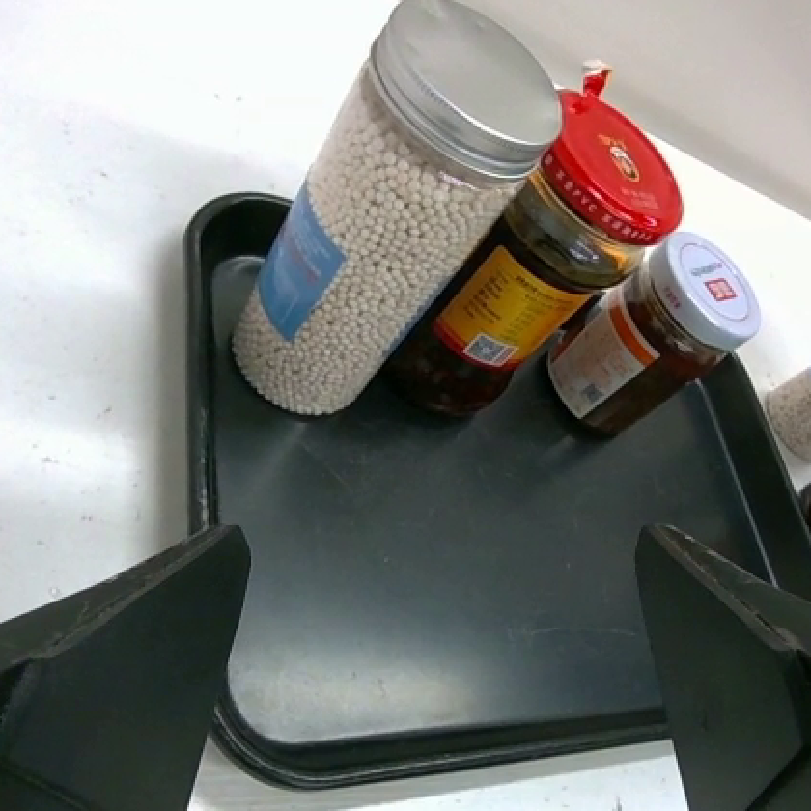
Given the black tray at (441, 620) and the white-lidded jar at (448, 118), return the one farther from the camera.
The black tray
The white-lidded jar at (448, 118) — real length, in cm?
15.6 cm
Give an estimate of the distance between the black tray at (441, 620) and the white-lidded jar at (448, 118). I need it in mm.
183 mm
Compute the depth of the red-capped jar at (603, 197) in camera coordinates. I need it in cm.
24.7 cm
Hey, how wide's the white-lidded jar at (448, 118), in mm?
56 mm
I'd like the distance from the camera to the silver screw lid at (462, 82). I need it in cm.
20.4 cm
